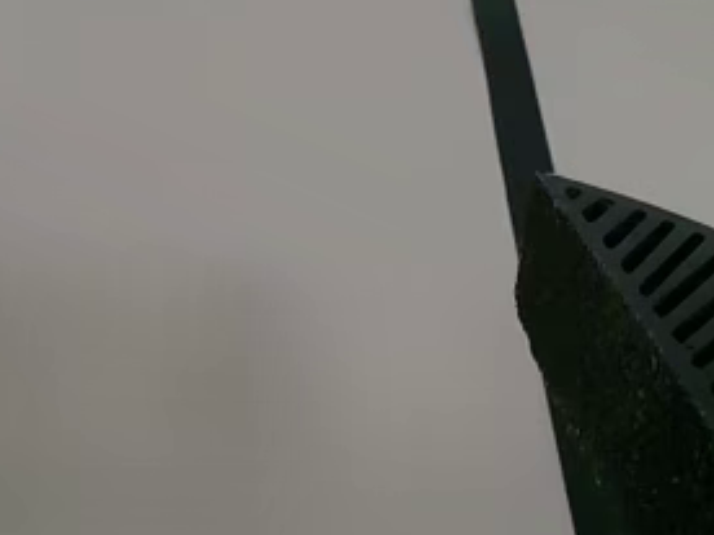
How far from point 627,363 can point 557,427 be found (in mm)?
240

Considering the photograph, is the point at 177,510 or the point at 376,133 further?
the point at 376,133

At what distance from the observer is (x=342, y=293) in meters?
0.353

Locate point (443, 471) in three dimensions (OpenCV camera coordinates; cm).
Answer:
(2.6, 6.2, 31.8)

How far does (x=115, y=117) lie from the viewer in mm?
390

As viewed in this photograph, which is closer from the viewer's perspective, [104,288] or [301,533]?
[301,533]

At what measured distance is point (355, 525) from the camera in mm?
304

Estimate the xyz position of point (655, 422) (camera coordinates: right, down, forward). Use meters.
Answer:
(0.026, 0.013, 0.092)

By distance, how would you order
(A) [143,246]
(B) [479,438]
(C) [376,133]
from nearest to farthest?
(B) [479,438]
(A) [143,246]
(C) [376,133]

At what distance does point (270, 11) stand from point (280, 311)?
0.509ft

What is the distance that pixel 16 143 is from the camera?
1.237ft

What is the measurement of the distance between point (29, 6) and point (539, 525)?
294 mm

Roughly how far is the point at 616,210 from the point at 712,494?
0.112 ft

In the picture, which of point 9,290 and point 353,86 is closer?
point 9,290

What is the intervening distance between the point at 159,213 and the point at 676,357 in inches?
11.59

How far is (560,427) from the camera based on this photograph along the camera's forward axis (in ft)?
1.085

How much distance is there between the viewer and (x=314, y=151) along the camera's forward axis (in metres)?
0.391

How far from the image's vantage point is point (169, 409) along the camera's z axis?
1.047 feet

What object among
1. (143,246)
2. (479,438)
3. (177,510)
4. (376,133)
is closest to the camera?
(177,510)

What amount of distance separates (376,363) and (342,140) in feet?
0.325

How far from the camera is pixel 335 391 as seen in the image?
0.330 metres

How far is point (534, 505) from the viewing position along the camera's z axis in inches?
12.39

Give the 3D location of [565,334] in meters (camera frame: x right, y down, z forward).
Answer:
(0.022, 0.007, 0.112)
